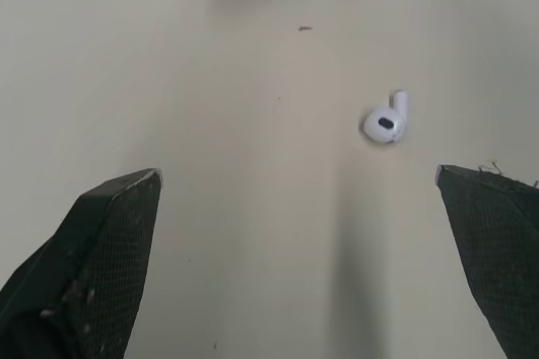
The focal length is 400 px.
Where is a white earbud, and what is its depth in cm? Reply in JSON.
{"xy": [386, 125], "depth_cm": 17.0}
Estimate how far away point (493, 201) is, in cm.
7.7
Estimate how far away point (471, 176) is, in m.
0.088
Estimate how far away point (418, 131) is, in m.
0.176
